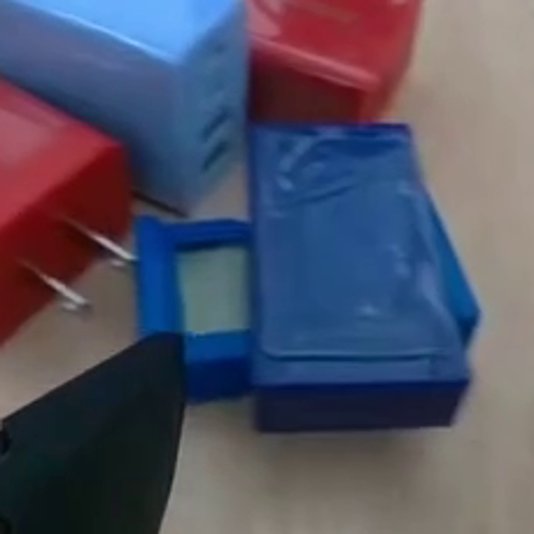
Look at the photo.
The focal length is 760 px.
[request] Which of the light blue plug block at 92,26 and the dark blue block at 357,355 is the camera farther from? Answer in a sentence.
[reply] The farther one is the light blue plug block.
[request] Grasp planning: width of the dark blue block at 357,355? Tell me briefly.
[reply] Probably around 34 millimetres.
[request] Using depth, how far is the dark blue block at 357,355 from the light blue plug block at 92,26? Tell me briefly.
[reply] roughly 82 millimetres
